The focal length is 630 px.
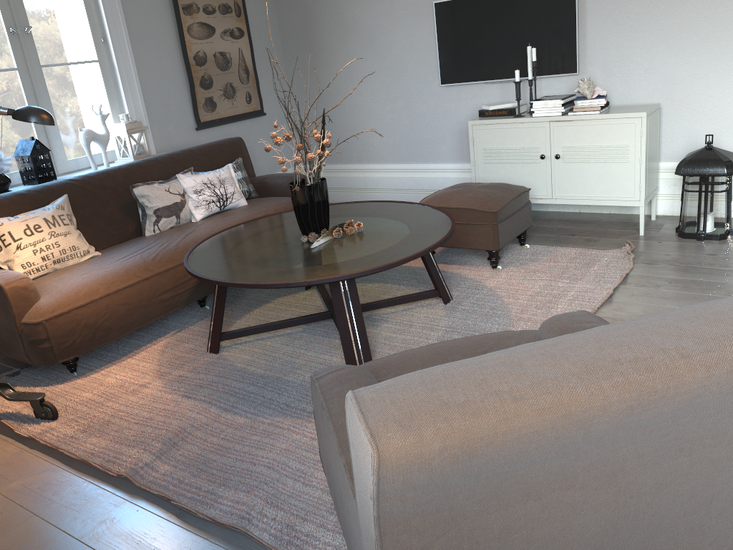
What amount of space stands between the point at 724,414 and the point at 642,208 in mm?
3091

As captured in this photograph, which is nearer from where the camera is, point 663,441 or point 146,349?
point 663,441

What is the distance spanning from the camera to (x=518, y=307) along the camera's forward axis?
3.15 meters

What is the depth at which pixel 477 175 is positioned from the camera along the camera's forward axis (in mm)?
4457

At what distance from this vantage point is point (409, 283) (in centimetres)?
364

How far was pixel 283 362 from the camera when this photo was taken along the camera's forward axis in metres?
2.89

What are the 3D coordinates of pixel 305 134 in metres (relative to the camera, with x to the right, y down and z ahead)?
(-0.29, -0.64, 2.97)

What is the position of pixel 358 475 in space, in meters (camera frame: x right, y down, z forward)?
(-0.01, 0.33, 1.03)

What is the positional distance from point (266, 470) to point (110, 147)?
3170mm

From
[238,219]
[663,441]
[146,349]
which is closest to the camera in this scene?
[663,441]

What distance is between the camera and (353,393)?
102 centimetres

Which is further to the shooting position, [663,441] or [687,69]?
[687,69]

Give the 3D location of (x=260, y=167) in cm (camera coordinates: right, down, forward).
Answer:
(-94, -92, 561)

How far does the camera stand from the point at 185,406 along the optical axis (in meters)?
2.59

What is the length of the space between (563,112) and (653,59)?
673mm

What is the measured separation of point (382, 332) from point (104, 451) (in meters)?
1.32

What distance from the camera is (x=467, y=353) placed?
1821 millimetres

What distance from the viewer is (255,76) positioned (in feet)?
17.8

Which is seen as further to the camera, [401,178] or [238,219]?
[401,178]

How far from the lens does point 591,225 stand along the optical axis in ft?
14.1

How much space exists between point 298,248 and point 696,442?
80.4 inches

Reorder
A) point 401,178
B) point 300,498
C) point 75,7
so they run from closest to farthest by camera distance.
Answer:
1. point 300,498
2. point 75,7
3. point 401,178

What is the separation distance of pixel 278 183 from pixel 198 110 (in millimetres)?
1120
